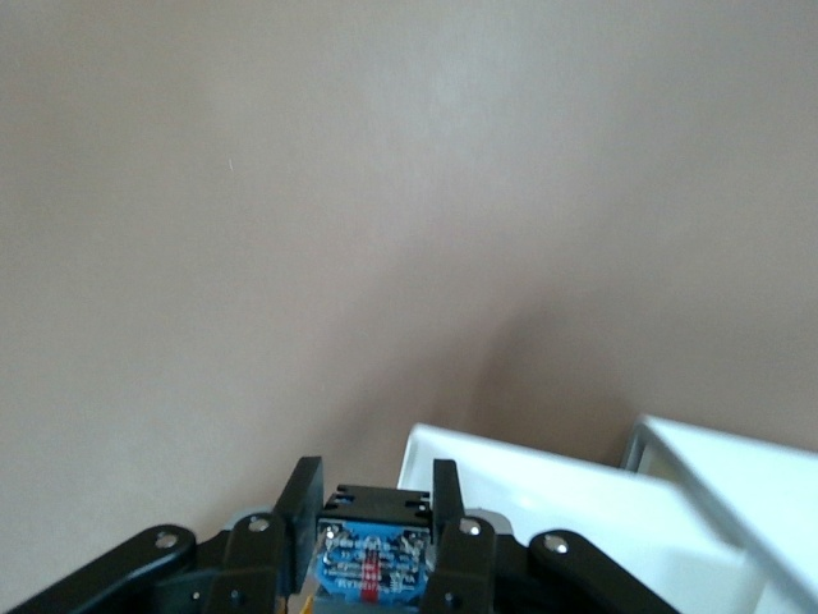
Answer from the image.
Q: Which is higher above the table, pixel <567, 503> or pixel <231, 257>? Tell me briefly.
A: It's pixel <567, 503>.
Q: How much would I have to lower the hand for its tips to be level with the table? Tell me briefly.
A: I'd estimate 18.8 centimetres.
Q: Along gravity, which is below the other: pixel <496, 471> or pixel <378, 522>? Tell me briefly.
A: Pixel <496, 471> is lower.
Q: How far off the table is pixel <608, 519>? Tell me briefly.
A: It's 12.4 centimetres up.
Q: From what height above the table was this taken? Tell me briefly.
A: It's 33.7 centimetres up.
